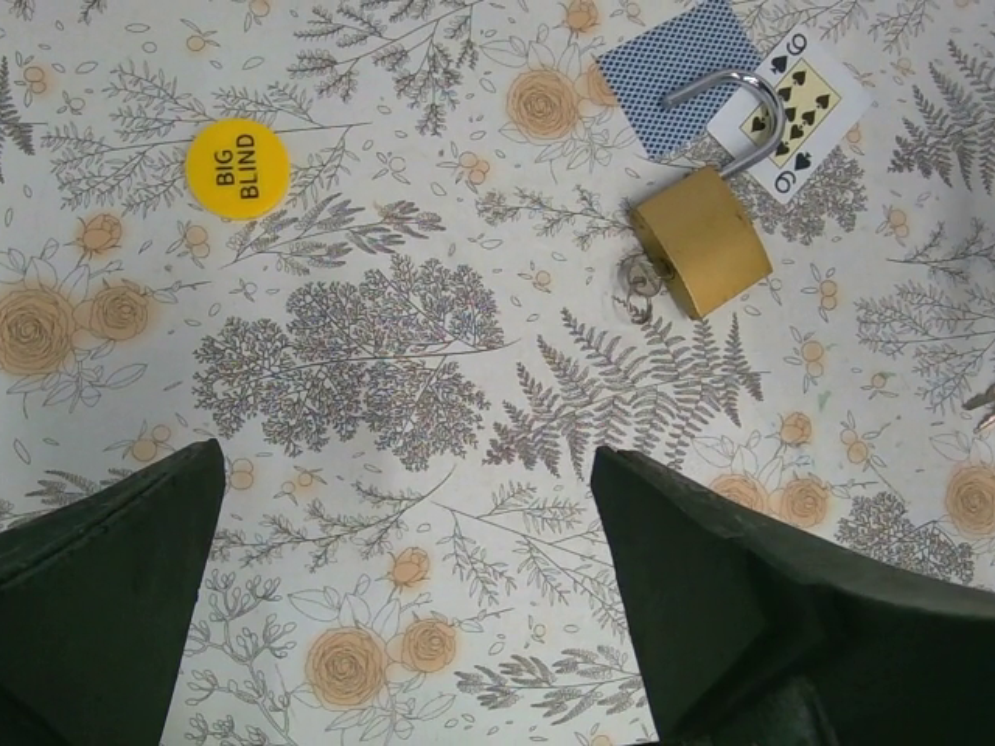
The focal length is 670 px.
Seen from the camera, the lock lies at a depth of thirty-four centimetres.
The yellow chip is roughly five centimetres across.
